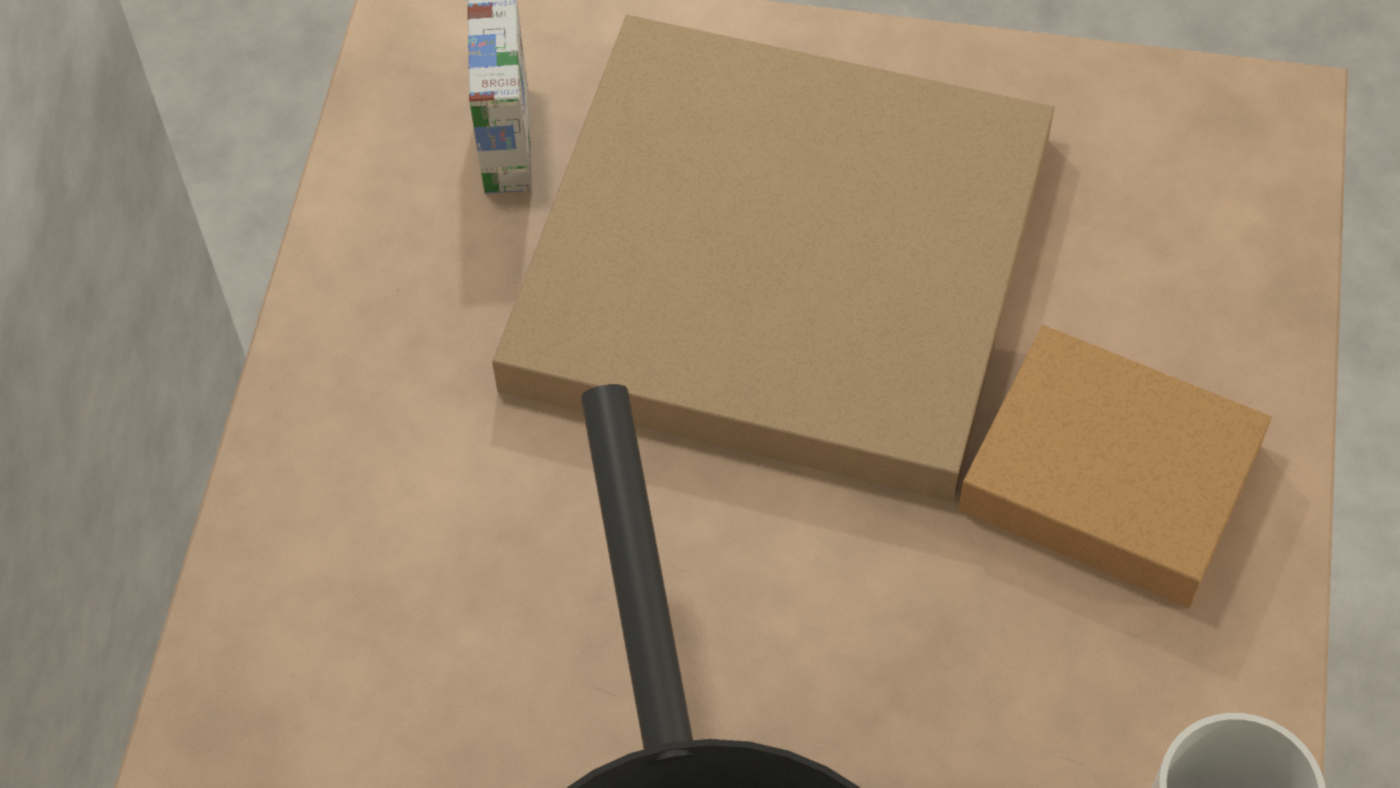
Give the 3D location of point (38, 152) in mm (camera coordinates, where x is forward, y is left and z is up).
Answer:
(1387, 390, 142)

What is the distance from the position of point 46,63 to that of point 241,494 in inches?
13.25

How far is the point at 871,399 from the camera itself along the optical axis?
1191mm

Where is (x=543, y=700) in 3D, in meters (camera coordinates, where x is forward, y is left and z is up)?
(1.145, 0.076, -0.149)

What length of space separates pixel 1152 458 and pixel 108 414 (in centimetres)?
73.3

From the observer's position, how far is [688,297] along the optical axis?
1.223 metres

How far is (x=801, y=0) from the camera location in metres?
2.313

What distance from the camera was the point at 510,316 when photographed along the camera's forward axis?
121.9 cm

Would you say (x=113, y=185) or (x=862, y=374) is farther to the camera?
(x=113, y=185)

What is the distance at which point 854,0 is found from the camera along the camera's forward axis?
231.2 centimetres

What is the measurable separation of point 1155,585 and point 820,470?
17.8cm

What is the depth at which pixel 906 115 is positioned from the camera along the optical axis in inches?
50.40

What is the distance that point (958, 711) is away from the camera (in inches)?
44.82

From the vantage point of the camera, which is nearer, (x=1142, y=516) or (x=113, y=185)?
(x=1142, y=516)

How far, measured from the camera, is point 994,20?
2.296 m

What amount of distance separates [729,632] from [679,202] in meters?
0.239

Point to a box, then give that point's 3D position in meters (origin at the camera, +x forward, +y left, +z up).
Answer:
(1114, 465), at (1.169, -0.206, -0.035)

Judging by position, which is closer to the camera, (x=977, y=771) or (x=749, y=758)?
(x=749, y=758)
